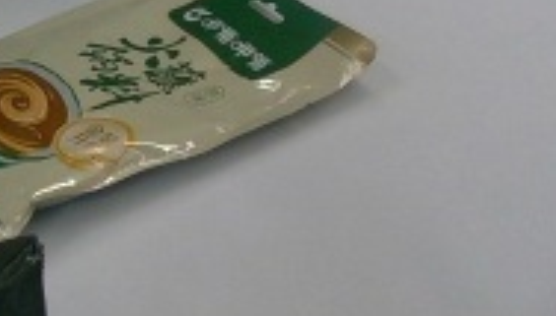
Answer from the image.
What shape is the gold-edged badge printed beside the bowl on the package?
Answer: Round
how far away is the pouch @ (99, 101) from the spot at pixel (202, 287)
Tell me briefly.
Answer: Just about 0.090 m.
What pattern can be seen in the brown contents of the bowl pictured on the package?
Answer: A swirl
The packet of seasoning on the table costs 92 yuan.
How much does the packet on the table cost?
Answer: 92 yuan
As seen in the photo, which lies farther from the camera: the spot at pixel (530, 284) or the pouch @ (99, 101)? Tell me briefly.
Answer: The pouch @ (99, 101) is the farther one.
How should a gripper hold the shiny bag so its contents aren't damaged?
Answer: Gently, without squeezing too hard
